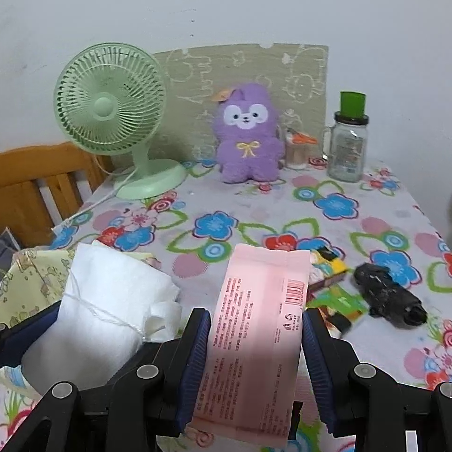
Prompt: Which side edge of the frame is the green fan closest to: left or right? Return JSON.
Response: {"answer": "left"}

Prompt: If a laser dot intended for the purple plush fell on the green fan, would the dot be off to the left or right of where it should be? Return JSON.
Response: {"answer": "left"}

Prompt: Hooking the jar and towing it leftward across the picture would take it which way, toward the centre or away from the centre? Return JSON.
Response: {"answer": "toward the centre"}

Prompt: Would a person facing the camera see the jar to the right of the purple plush? Return JSON.
Response: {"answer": "no"}

Prompt: When painting this scene from back to front, would the pink pack be painted before the purple plush? Return JSON.
Response: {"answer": "no"}

